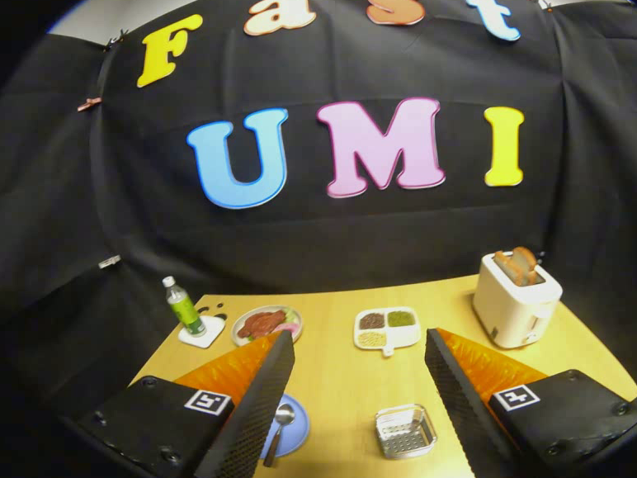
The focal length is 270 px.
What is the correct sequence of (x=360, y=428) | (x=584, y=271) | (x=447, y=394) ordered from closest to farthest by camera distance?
(x=447, y=394)
(x=360, y=428)
(x=584, y=271)

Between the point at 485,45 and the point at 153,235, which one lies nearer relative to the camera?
the point at 485,45

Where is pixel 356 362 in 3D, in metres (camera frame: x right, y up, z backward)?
(0.072, -0.308, -0.530)

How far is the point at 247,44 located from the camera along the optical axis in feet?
1.90

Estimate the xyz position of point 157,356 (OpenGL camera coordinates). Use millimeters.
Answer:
(-479, -380, -603)

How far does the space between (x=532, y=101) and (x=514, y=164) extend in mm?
272

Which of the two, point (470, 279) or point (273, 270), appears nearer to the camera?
point (470, 279)

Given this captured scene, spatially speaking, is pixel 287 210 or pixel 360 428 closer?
pixel 360 428

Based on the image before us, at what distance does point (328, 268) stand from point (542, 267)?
842 mm

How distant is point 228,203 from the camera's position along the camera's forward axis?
2.632 feet

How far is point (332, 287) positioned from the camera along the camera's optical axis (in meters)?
0.89

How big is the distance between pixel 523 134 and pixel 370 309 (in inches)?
30.87

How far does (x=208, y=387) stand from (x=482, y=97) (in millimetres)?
892

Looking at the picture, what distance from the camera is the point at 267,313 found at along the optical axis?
2.409 ft

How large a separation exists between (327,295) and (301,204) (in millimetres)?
334

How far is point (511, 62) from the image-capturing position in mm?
501

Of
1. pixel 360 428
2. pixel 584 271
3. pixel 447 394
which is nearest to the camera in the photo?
pixel 447 394

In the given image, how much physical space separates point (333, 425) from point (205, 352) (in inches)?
16.26

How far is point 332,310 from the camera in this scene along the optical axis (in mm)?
749

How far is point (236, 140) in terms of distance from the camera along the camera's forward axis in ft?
2.35

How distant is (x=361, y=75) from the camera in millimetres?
601

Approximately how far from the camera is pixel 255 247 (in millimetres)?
854

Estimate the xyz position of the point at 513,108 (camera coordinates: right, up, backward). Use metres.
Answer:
(0.578, 0.462, -0.572)
